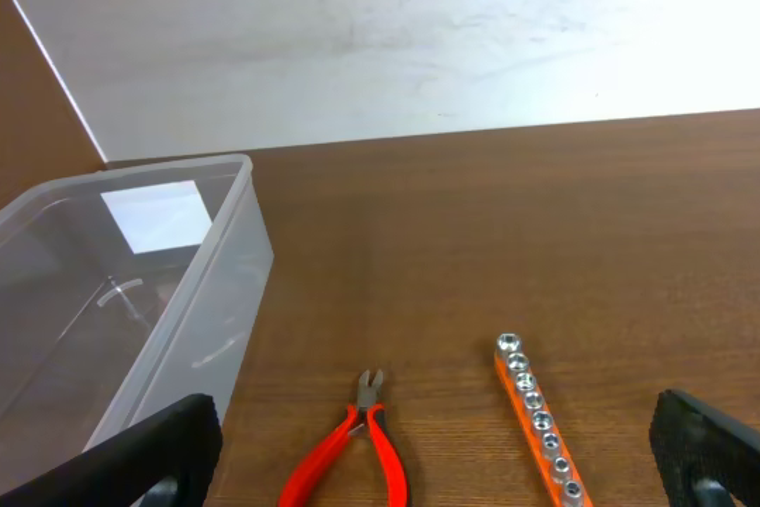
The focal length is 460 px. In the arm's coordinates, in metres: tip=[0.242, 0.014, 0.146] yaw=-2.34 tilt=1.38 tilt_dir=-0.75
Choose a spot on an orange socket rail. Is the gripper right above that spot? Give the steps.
Orange socket rail: at (539, 420)
Going straight down, the gripper lands: below the image
Offset right in the image ≈ 0.041 m
Offset up in the image ≈ 0.088 m
Image right, in the arm's axes = (cos(yaw), sin(yaw)) = (cos(-2.34), sin(-2.34)) = (-0.696, -0.718)
Image up, in the arm's axes = (-sin(yaw), cos(yaw)) = (0.718, -0.696)
Move = offset right × image right + offset up × image up = 0.041 × (-0.696, -0.718) + 0.088 × (0.718, -0.696) = (0.035, -0.091) m
Target = tip + move = (0.242, 0.014) + (0.035, -0.091) = (0.277, -0.077) m
Length of the move = √(0.035² + (-0.091)²) = 0.097 m
Lined up (within 0.02 m)? 0.097 ≥ 0.02, so no
